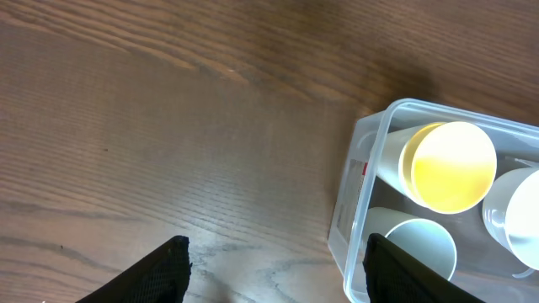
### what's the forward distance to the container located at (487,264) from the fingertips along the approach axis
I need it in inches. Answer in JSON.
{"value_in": 7.1}

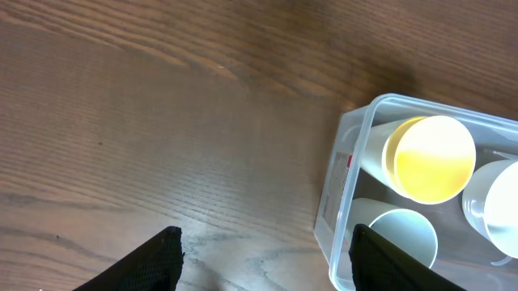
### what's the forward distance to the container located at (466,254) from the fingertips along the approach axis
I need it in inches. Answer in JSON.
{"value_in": 7.1}

